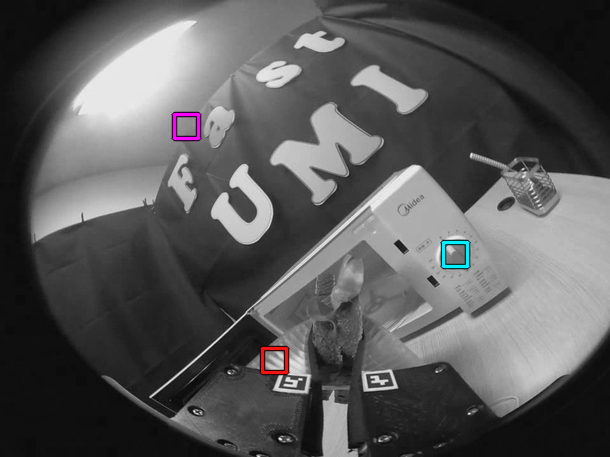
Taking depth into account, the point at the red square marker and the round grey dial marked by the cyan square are 8.5 inches apart.
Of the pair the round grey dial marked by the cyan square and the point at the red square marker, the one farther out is the round grey dial marked by the cyan square.
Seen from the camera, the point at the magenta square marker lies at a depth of 37.8 inches.
